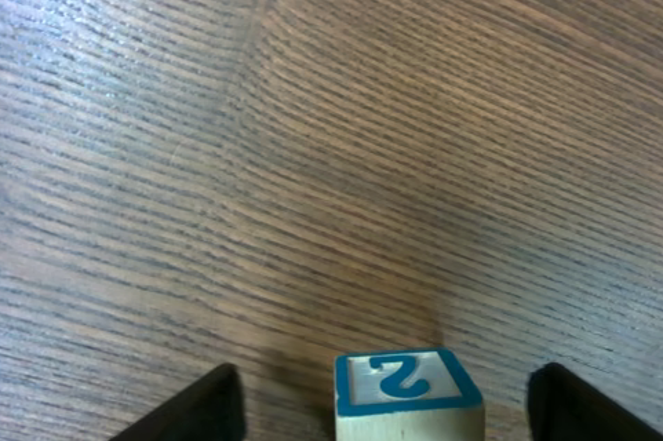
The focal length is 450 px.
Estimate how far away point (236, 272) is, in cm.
10.7
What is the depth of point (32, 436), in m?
0.10
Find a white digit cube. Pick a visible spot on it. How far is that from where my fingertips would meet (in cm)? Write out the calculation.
Where the fingertips would meet: pixel (390, 388), depth ≈ 9.5 cm
White digit cube: pixel (410, 408), depth ≈ 8.6 cm
Ahead = object depth - fingertip depth = 8.6 - 9.5 = -0.9 cm
Right of the fingertips ≈ 0.4 cm
Down from the fingertips ≈ 0.1 cm
Total distance = √(ahead² + right² + down²) = √((-0.9)² + 0.4² + 0.1²) = 1.0 cm
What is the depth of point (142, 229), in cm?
10.2
